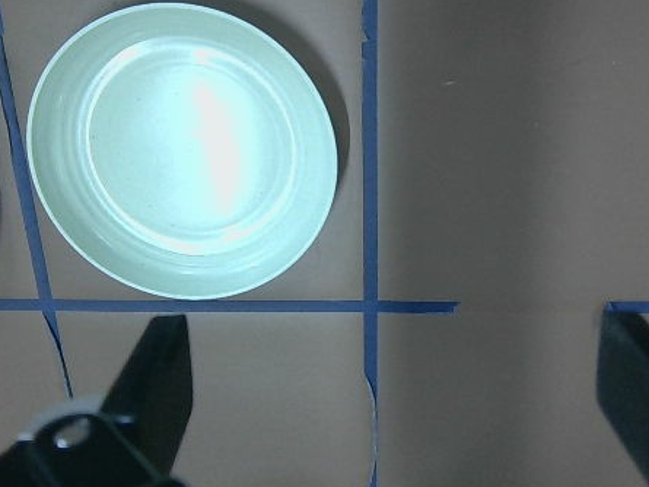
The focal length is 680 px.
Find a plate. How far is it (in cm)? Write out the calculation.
Pixel: (181, 143)
Edge pixels: (28, 150), (334, 150)
Span in the image = 334 − 28 = 306 px
True span ≈ 19.6 cm
Distance = focal length × true span ÷ span in the image = 680 × 19.6 ÷ 306 = 43.6 cm
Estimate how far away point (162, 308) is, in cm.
49.7
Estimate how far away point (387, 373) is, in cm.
50.7
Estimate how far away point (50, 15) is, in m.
0.43
